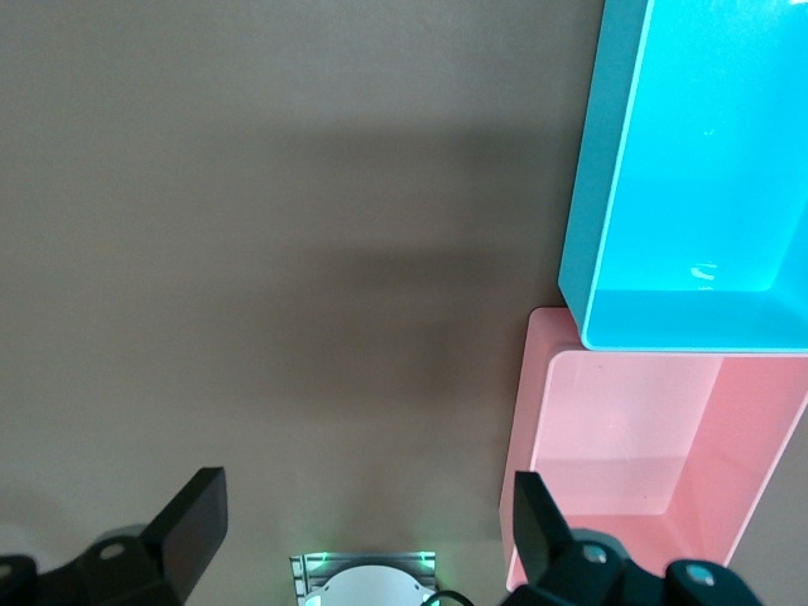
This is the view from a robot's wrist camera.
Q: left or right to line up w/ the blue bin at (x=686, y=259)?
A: right
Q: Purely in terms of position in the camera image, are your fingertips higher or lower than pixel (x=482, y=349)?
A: lower
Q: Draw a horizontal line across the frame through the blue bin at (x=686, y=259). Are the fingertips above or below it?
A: below
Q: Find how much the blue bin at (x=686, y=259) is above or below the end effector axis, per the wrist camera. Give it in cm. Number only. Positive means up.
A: +6.8
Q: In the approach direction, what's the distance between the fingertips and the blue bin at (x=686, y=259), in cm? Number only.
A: 32.1
